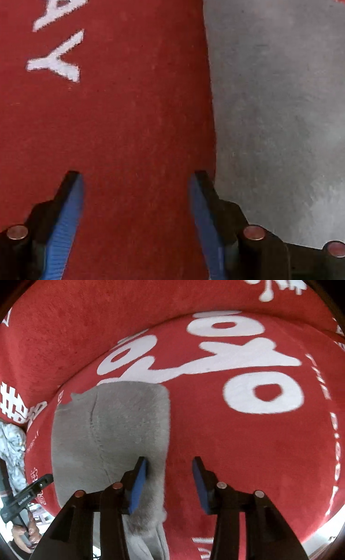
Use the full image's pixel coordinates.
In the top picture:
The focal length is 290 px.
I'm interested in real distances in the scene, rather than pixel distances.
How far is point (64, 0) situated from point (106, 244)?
14.7cm

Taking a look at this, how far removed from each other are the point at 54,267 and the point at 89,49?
122 mm

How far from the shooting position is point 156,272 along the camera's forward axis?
15.5 centimetres

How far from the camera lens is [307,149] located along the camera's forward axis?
0.430 feet

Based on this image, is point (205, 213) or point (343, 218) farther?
point (343, 218)

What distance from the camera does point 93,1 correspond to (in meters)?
0.16

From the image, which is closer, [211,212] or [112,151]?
[211,212]

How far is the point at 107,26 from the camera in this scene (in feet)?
0.52

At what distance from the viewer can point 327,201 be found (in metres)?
0.13

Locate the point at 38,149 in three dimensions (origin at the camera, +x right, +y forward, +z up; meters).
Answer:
(-0.072, 0.142, -0.007)

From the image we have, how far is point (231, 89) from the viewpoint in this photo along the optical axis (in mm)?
133

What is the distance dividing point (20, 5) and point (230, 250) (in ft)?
0.56

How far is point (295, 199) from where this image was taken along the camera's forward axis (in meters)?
0.13

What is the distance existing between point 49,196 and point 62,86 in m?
0.06

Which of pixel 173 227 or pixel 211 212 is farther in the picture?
pixel 173 227

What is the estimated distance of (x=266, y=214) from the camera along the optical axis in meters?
0.13

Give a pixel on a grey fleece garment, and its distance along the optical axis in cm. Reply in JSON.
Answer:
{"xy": [307, 89], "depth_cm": 13.7}

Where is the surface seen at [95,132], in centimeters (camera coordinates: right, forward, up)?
(-4.2, 15.0, 0.3)
